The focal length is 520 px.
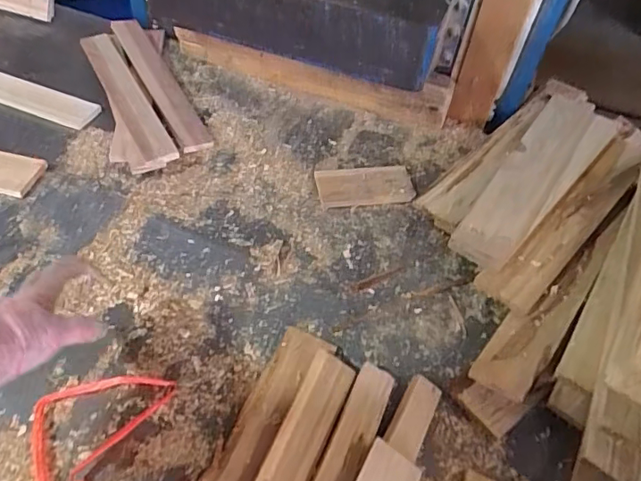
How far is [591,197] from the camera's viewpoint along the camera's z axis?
2.792ft

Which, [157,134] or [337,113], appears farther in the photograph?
[337,113]

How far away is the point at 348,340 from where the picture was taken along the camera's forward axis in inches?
27.98

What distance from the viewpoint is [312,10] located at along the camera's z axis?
794 mm

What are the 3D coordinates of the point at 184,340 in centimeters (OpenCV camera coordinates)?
(-18.2, 13.1, 69.0)

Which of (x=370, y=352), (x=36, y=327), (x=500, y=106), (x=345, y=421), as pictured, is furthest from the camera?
(x=500, y=106)

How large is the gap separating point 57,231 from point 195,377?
1.072 feet

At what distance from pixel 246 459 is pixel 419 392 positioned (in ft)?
0.733

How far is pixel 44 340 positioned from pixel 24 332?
18mm

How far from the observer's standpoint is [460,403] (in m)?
0.670

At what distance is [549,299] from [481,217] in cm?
14.3

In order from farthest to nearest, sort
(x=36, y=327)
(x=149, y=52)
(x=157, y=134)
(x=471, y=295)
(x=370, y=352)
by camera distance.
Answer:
(x=149, y=52) → (x=157, y=134) → (x=471, y=295) → (x=370, y=352) → (x=36, y=327)

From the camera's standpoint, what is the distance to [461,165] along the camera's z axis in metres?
0.897

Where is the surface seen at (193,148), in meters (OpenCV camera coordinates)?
(-0.230, -0.166, 0.905)

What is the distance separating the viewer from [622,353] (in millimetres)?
594

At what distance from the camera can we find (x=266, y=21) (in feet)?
2.753

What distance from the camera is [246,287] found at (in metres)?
0.749

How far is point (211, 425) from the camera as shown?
62.9 cm

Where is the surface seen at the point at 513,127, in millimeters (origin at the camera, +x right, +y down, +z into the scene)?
(352, -209, 953)

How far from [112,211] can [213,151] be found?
0.219 metres

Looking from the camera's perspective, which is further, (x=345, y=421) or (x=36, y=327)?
(x=345, y=421)

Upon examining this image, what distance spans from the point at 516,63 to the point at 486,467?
0.654 meters

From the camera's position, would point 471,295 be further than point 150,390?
Yes
